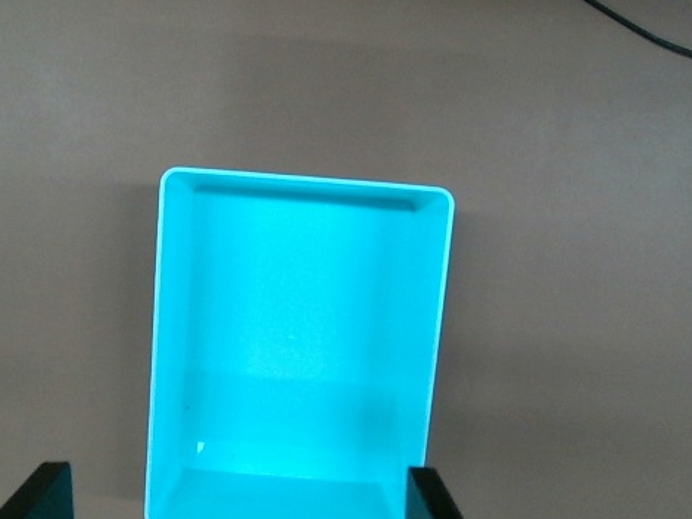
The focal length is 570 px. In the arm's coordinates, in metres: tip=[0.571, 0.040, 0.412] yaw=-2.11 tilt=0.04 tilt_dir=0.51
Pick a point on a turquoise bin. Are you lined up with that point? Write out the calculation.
Turquoise bin: at (299, 290)
Spot straight below the gripper: (281, 290)
Offset right in the image ~ 0.018 m
Offset up in the image ~ 0.000 m
Image right, in the arm's axes = (cos(yaw), sin(yaw)) = (cos(-2.11), sin(-2.11)) = (-0.513, -0.858)
Image up, in the arm's axes = (-sin(yaw), cos(yaw)) = (0.858, -0.513)
Move = offset right * image right + offset up * image up = 0.018 * (-0.513, -0.858) + 0.000 * (0.858, -0.513) = (-0.009, -0.015) m
New position = tip + move = (0.571, 0.040) + (-0.009, -0.015) = (0.562, 0.025) m
Distance to move = sqrt((-0.009)**2 + (-0.015)**2) = 0.017 m
Lined up (within 0.02 m)? 0.017 < 0.02, so yes
